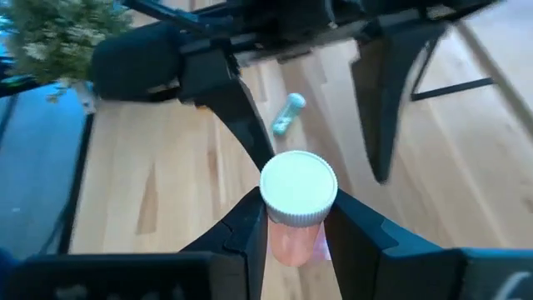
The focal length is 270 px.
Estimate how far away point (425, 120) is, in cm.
36.7
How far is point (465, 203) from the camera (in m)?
0.314
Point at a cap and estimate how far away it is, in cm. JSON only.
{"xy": [298, 186], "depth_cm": 8.4}
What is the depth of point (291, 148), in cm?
38.6
